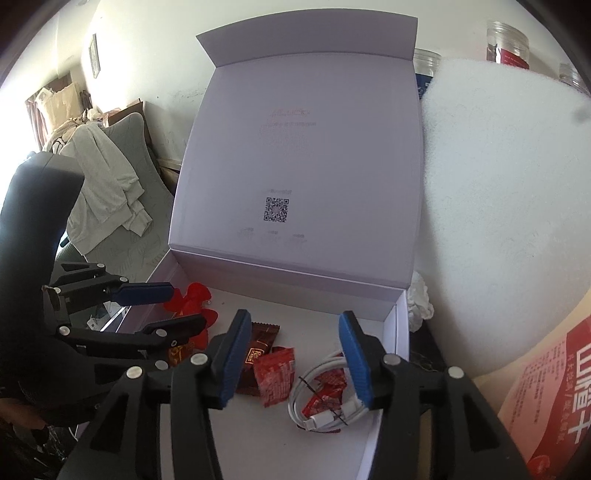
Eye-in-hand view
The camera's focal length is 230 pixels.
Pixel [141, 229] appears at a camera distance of 668 mm.
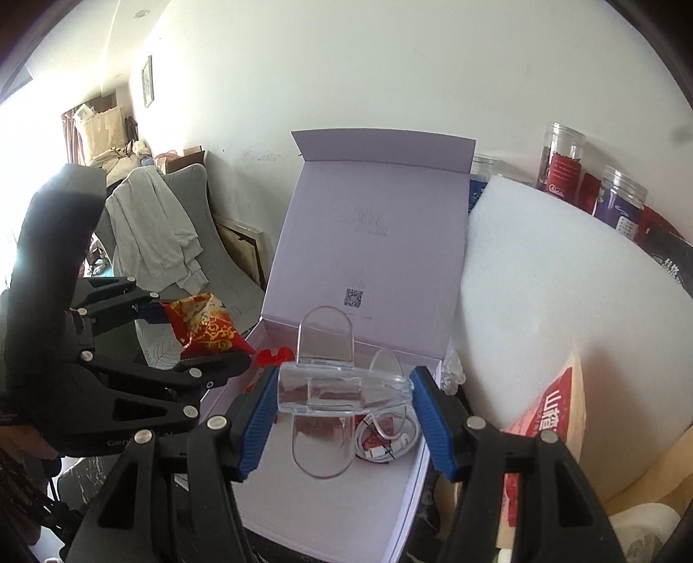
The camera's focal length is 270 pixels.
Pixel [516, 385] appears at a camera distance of 197 mm.
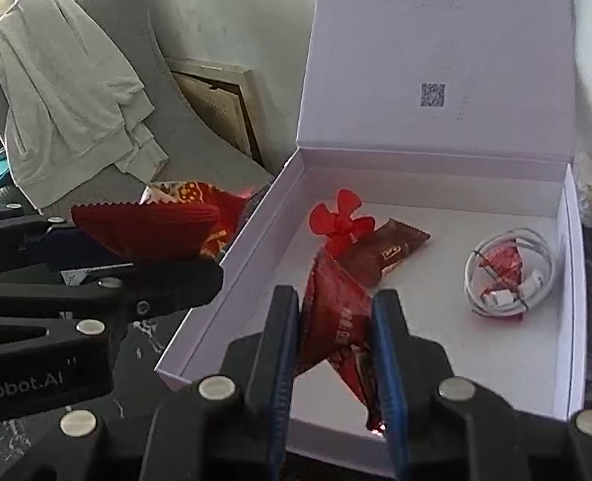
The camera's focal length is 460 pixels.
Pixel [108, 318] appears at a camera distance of 120 mm.
